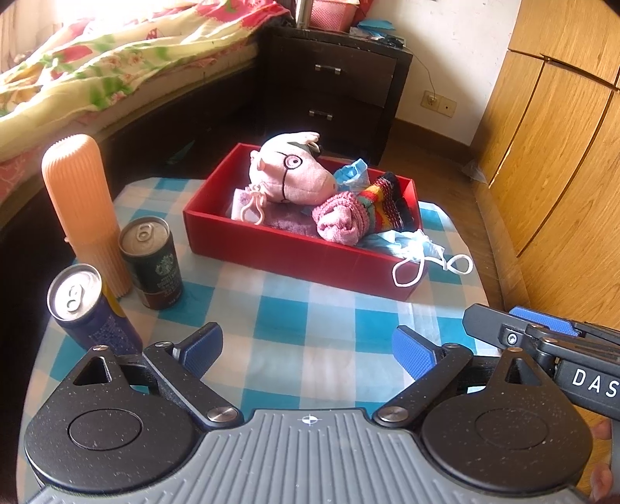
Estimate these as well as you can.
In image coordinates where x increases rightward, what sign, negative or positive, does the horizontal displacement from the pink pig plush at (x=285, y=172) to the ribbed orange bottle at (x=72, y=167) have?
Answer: negative
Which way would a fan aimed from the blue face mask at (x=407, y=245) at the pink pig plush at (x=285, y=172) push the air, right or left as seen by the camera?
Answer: left
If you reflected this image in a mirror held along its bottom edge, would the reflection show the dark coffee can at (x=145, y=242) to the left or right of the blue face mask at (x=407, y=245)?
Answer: left
